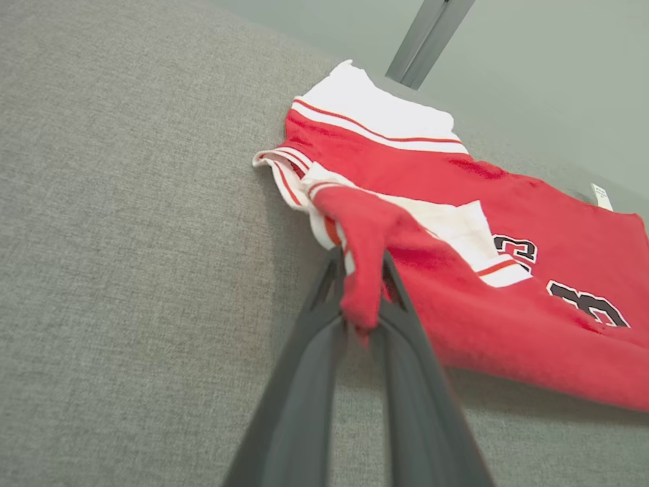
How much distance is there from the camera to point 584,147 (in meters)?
0.777

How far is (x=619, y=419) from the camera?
225mm

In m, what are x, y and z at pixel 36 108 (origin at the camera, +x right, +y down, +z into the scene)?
(-0.159, -0.075, 0.198)

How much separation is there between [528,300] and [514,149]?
238 millimetres

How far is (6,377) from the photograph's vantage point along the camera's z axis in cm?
13.3

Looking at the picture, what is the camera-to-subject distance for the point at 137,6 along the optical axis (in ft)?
0.952

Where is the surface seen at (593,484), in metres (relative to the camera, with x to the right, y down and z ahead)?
(0.159, 0.143, 0.196)

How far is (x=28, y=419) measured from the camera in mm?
130

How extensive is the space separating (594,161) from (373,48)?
600 millimetres

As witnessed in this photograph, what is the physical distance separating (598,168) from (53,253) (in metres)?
1.043

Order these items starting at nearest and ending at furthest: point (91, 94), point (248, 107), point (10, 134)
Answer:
1. point (10, 134)
2. point (91, 94)
3. point (248, 107)

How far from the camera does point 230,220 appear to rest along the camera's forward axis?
0.654 ft

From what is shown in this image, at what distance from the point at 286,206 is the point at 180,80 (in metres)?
0.123

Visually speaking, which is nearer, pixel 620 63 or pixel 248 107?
pixel 248 107

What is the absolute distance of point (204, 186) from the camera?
0.205 meters

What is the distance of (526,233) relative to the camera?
0.291 metres

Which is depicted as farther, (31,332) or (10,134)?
(10,134)

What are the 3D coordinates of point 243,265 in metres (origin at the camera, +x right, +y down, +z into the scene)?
(-0.042, 0.011, 0.188)

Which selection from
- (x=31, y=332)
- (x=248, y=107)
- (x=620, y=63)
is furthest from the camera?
(x=620, y=63)

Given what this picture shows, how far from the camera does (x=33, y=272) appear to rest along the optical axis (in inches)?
6.05

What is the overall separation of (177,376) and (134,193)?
3.81 inches

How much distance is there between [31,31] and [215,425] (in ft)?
0.889

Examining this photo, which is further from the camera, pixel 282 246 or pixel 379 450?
pixel 282 246
